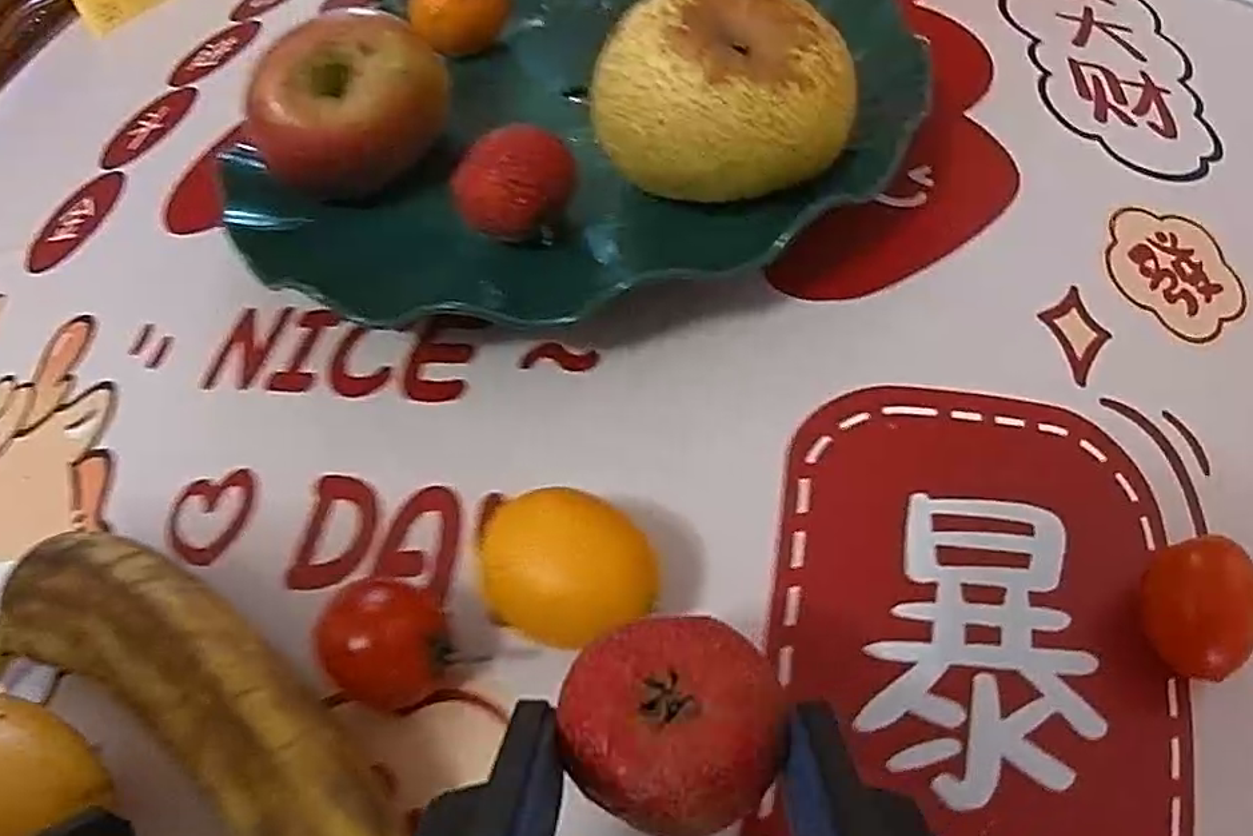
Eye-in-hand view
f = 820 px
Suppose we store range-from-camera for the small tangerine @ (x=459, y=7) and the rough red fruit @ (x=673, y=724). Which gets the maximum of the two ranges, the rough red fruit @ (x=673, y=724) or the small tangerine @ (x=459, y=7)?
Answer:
the small tangerine
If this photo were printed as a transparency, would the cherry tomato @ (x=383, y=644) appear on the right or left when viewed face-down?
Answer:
right
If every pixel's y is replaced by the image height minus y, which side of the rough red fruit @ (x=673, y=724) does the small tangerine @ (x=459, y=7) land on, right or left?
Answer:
left
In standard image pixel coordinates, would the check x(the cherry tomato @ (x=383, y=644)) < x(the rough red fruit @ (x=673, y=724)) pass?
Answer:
yes
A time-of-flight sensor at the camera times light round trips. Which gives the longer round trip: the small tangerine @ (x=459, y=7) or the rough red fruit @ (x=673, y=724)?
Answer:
the small tangerine
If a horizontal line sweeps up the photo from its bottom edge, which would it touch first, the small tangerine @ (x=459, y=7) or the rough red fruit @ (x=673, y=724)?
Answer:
the rough red fruit
